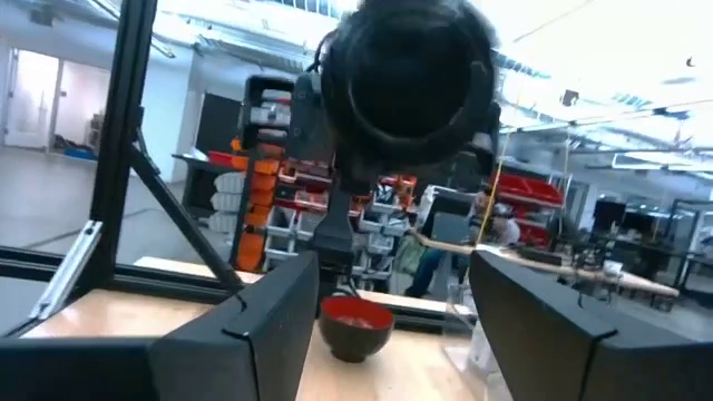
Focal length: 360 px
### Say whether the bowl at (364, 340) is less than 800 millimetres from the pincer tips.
Yes.

